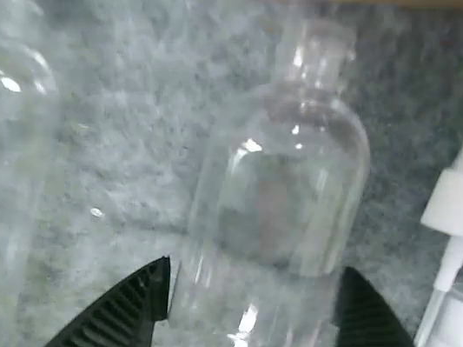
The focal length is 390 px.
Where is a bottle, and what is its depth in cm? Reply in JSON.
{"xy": [285, 171], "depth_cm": 12.6}
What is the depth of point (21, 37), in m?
0.122
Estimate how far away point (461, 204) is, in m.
0.106
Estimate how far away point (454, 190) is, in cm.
10.5
